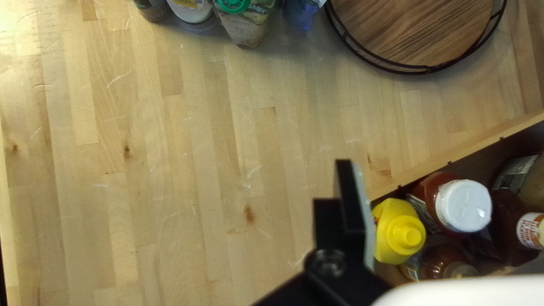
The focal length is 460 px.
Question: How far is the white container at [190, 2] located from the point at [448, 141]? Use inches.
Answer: 14.5

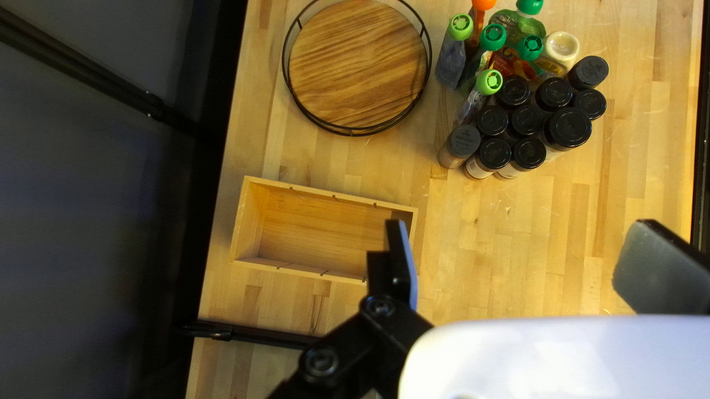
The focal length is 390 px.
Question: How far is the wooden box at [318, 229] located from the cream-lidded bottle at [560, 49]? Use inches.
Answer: 17.0

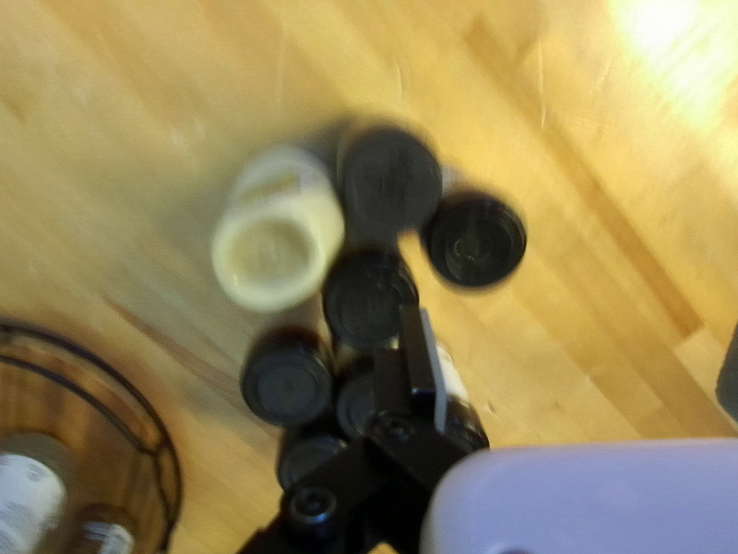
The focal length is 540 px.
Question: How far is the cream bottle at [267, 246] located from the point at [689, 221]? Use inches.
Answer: 11.5

